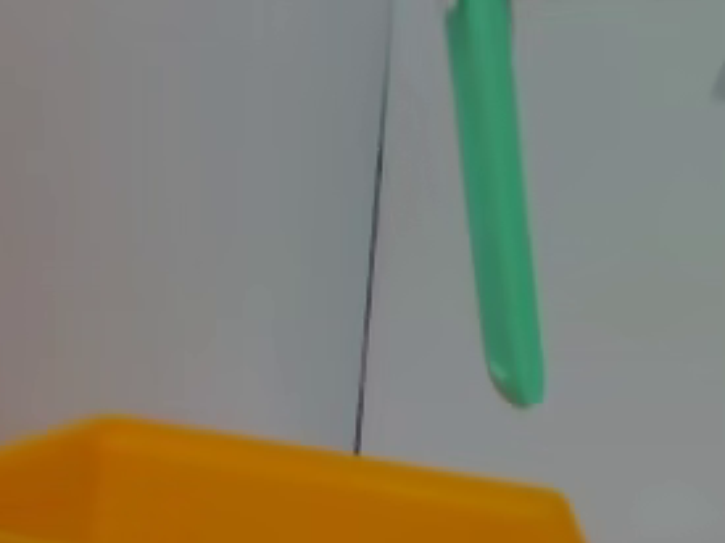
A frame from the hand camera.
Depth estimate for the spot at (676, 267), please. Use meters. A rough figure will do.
0.80 meters.
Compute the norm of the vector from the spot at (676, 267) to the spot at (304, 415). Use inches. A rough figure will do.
About 8 inches.
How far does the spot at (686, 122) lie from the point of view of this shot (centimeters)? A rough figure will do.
79 centimeters.
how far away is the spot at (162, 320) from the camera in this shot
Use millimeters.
Roughly 717 millimeters from the viewpoint.
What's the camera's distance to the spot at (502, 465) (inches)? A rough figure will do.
34 inches, roughly.
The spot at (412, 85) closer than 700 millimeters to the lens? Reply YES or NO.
NO
